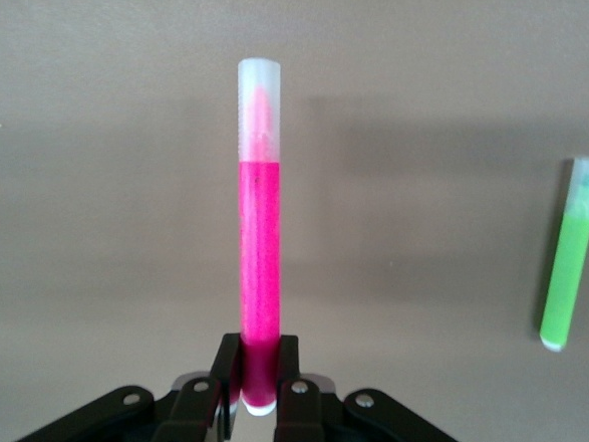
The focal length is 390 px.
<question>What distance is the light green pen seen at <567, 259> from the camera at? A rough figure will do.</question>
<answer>25 cm</answer>
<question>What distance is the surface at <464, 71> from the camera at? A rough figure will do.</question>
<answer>22 cm</answer>
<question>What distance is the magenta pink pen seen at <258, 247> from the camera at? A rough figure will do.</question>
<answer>14 cm</answer>
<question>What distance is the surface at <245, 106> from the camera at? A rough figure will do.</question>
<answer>14 cm</answer>
